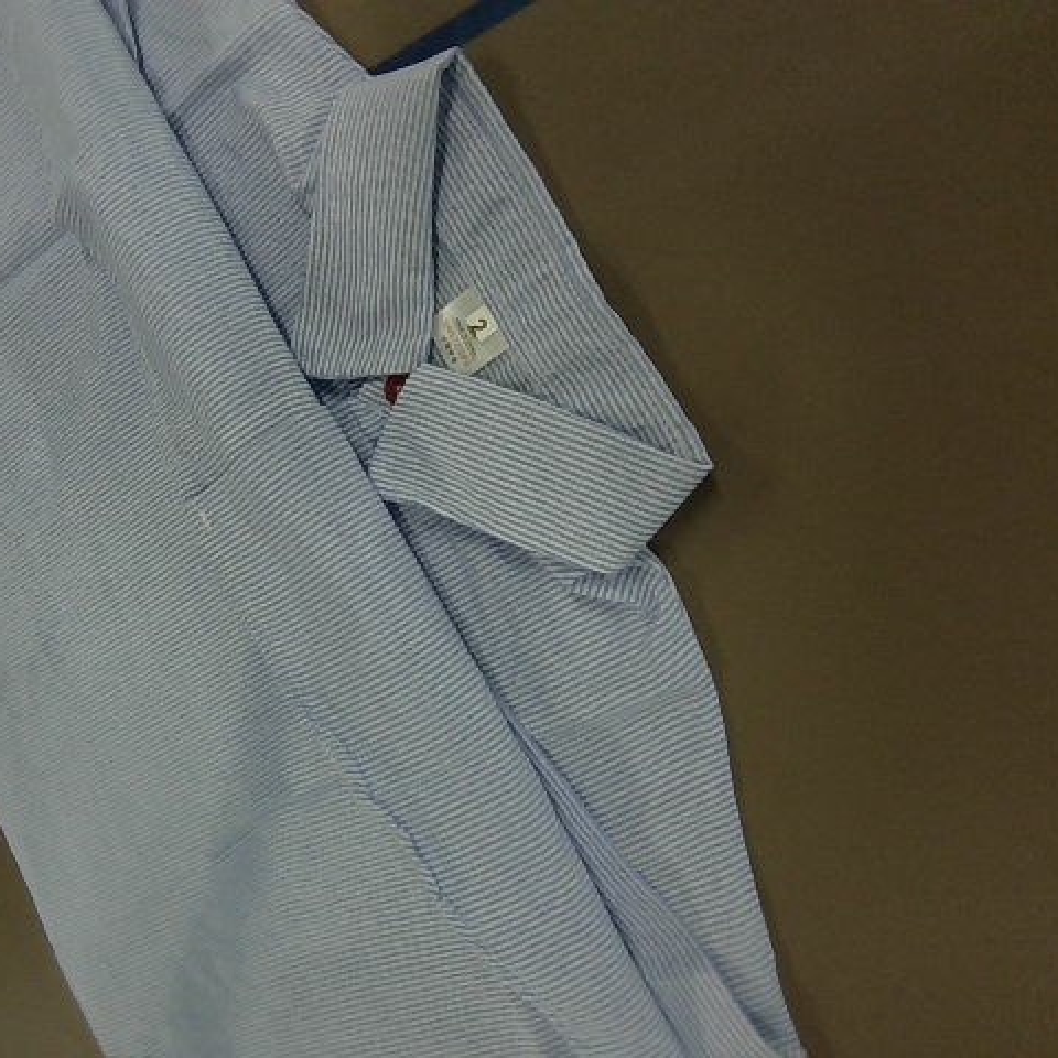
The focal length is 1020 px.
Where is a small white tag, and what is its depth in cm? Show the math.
Position in the image: (472, 331)
Endpoints: (445, 304), (485, 364)
Span in pixels = sqrt((485 - 445)**2 + (364 - 304)**2) = 72 px
Actual span ~ 2.6 cm
Depth = focal length * actual span / span in pixels = 1020 * 2.6 / 72 = 36.8 cm
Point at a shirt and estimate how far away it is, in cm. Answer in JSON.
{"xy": [89, 618], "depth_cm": 43.7}
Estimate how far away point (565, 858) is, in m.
0.348
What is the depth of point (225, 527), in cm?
38.0
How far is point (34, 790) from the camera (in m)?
0.477
